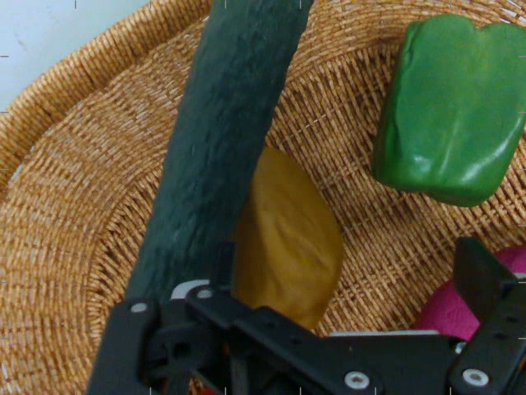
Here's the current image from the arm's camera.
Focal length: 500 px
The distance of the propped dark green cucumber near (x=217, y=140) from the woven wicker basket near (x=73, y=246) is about 14 cm.
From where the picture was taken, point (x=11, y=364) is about 26 cm away.
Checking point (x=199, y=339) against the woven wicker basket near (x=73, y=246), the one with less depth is point (x=199, y=339).
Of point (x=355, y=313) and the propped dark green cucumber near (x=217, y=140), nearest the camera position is the propped dark green cucumber near (x=217, y=140).
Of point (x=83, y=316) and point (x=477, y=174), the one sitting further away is point (x=83, y=316).
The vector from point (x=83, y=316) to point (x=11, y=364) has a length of 4 cm.
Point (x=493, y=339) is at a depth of 11 cm.
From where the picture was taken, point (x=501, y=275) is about 15 cm away.
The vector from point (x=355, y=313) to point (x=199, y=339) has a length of 15 cm.
